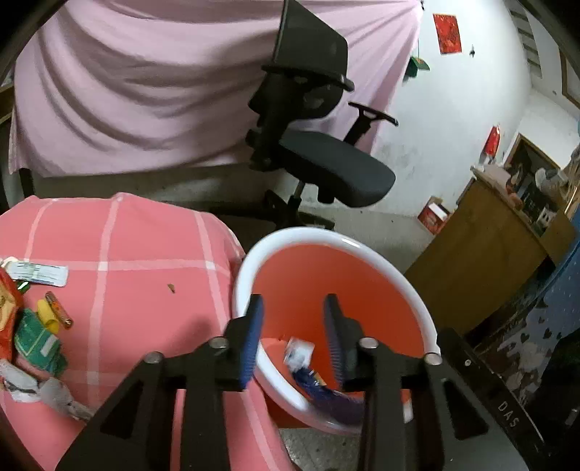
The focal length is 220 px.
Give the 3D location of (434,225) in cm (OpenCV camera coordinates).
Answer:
(146.5, -19.6, 192.7)

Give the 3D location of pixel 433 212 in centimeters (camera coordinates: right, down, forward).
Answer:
(146.2, -32.3, 193.2)

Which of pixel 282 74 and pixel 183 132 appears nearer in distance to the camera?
pixel 282 74

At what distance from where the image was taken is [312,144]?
61.7 cm

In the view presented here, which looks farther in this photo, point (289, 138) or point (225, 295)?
point (289, 138)

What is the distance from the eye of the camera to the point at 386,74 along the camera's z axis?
81.8 cm

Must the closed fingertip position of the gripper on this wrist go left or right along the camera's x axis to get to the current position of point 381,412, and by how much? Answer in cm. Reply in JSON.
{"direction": "right", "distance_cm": 2.6}

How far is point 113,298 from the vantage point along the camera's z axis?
0.13m

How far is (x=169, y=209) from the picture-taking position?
0.23m

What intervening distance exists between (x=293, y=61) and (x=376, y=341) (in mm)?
707

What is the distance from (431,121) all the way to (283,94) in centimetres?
138.5

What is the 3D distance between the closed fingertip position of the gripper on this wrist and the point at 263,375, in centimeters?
6.4

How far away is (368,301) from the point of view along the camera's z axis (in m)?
0.34

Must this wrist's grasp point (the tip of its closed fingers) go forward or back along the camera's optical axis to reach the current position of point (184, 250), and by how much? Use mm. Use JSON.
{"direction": "forward", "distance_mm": 65}

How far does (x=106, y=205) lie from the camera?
7.06 inches

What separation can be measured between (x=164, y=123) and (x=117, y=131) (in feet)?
0.63

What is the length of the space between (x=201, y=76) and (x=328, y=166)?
59.7 centimetres

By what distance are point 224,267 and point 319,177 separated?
1.182ft

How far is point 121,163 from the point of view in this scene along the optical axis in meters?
0.65

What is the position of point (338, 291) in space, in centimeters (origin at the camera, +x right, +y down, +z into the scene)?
(7.7, 7.5, 34.8)

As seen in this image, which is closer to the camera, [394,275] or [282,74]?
[394,275]

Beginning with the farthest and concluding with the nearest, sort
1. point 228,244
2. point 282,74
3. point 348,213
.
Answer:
point 348,213
point 282,74
point 228,244

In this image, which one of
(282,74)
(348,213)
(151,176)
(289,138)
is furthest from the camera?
(348,213)

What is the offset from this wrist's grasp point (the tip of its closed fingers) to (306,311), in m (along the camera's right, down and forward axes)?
(0.024, 0.070, 0.205)

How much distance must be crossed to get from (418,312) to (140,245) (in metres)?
0.36

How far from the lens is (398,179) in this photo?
4.996ft

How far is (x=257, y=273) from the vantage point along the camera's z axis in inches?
9.10
